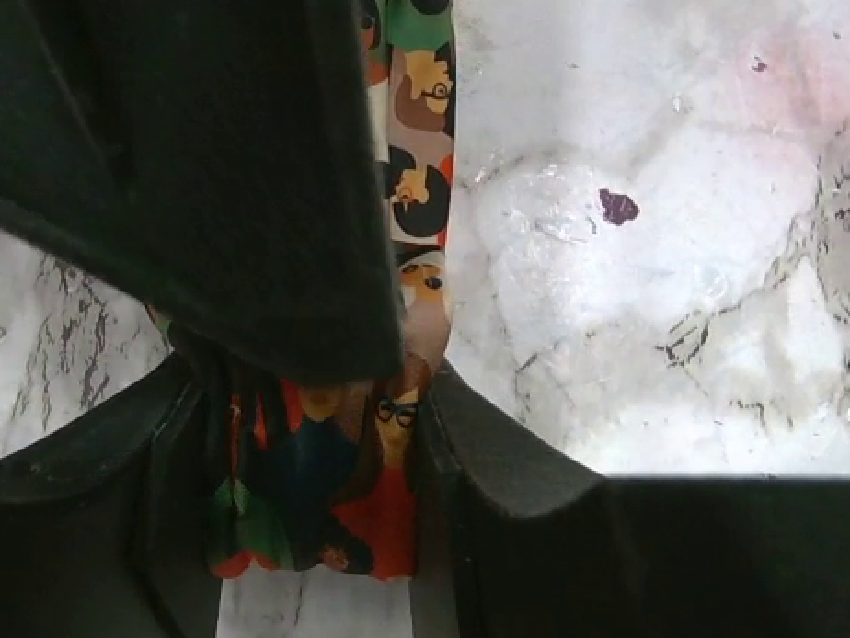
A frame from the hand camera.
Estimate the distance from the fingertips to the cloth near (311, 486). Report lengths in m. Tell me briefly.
My estimate: 0.044 m.
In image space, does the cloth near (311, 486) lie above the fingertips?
No.
